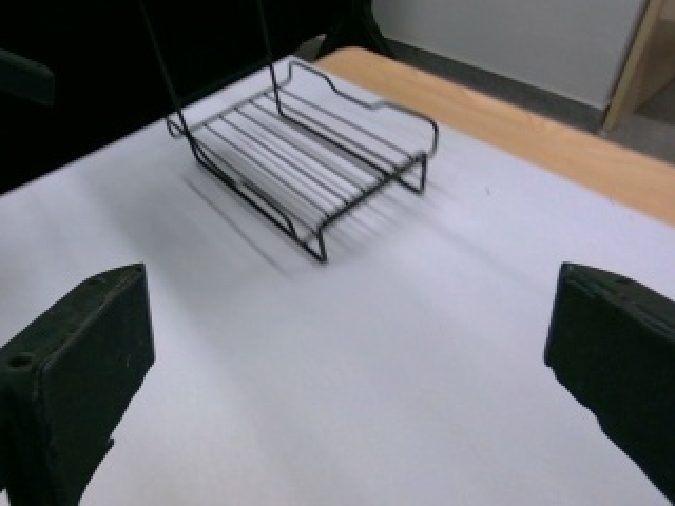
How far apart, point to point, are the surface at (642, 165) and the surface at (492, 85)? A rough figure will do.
about 129 centimeters
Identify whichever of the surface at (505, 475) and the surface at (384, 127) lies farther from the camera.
the surface at (384, 127)
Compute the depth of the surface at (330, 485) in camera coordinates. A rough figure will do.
about 24 centimeters
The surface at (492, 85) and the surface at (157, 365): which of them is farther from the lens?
the surface at (492, 85)
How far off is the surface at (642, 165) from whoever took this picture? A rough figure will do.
about 41 centimeters
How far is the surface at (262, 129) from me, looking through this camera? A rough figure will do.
about 47 centimeters
